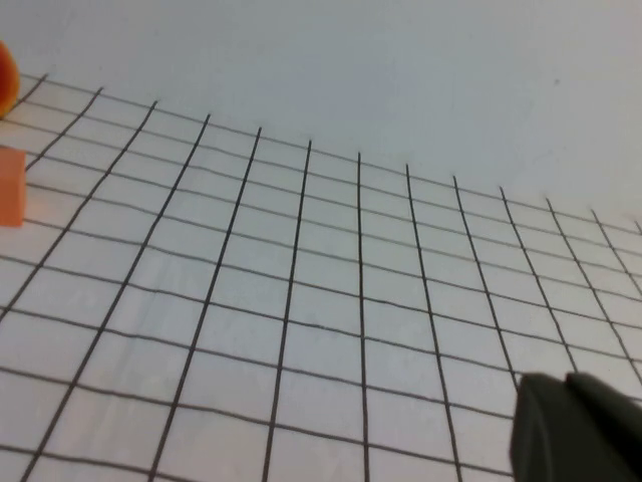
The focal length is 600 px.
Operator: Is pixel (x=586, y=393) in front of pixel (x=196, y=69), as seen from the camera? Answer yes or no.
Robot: yes
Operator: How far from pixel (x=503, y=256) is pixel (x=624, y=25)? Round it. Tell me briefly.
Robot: roughly 21 cm
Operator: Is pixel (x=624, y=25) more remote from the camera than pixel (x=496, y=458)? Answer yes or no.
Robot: yes
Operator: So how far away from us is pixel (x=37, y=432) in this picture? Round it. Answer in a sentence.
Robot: The depth is 27 cm.
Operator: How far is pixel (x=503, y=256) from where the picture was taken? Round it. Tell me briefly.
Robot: Approximately 49 cm.
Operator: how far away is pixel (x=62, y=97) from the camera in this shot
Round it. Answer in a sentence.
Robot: Its depth is about 51 cm.
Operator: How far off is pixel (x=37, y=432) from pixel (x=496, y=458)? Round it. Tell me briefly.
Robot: Around 23 cm, point to point.
